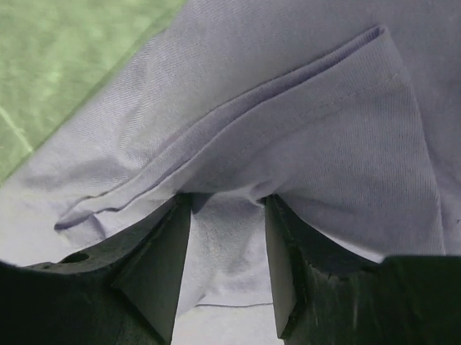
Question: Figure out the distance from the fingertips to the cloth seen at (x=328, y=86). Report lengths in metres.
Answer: 0.067

